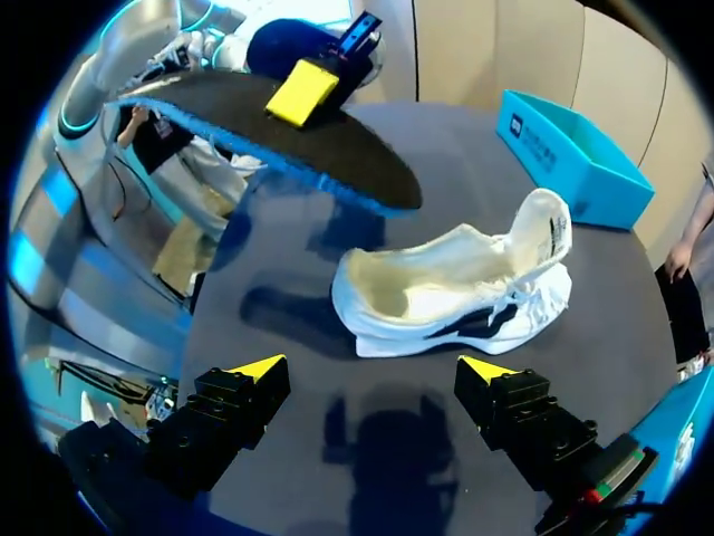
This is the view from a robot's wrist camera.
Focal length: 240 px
**Question:** how far away is the shoe at (446, 285) from the camera in this shot
**Answer:** It's about 251 mm away.

**Question:** how far away is the insole at (280, 139) from the camera in this shot
**Answer:** It's about 80 mm away.

**Question:** how far away is point (262, 449) from the camera in this shot
**Answer:** It's about 198 mm away.

**Question:** how far away is point (351, 467) from the camera in this shot
**Answer:** It's about 188 mm away.

**Question:** how far away is point (402, 190) from the camera in this shot
**Answer:** It's about 113 mm away.

**Question:** how far away is point (208, 310) from the camera in this shot
**Answer:** It's about 301 mm away.

**Question:** For this image, determine the depth of point (281, 114).
**Answer:** The depth is 84 mm.

**Question:** What's the as-the-crow-flies distance from the shoe at (446, 285) to point (262, 449)?
**Answer:** Straight line: 293 mm.

